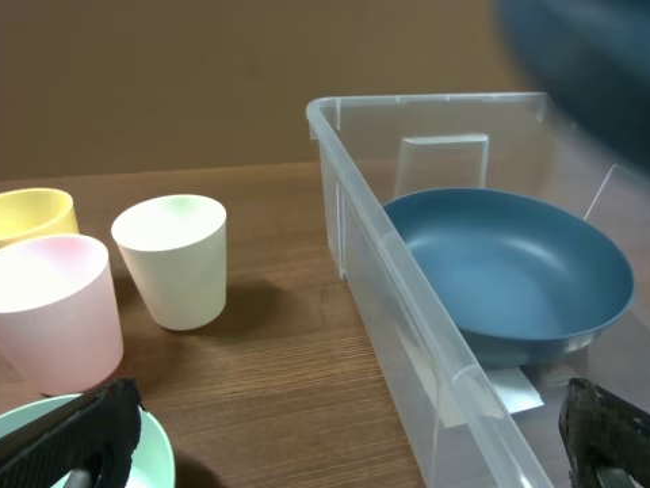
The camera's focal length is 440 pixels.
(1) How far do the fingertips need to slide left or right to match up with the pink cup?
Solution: My estimate is 0.206 metres left.
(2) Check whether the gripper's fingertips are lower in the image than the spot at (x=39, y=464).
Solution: No.
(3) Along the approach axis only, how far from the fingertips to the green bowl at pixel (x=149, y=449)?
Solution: About 0.082 metres along the axis.
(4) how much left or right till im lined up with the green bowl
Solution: Maybe 0.102 metres left.
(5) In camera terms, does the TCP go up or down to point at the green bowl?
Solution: That's a move down.
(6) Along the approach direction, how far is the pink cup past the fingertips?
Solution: 0.169 metres ahead.
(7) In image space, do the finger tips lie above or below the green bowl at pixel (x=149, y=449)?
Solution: The finger tips appear above the green bowl at pixel (x=149, y=449) in the picture.
